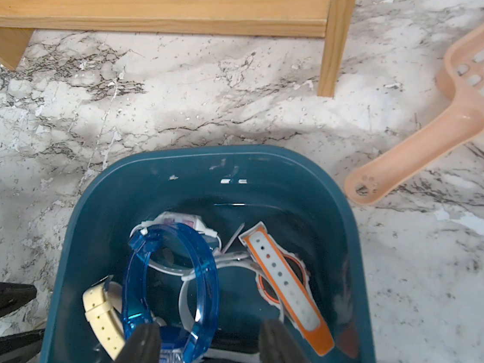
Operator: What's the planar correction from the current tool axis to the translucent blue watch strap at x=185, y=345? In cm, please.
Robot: Left 0.9 cm, down 6.1 cm.
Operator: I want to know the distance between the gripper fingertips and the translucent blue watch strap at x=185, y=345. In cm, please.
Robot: 7.3 cm.
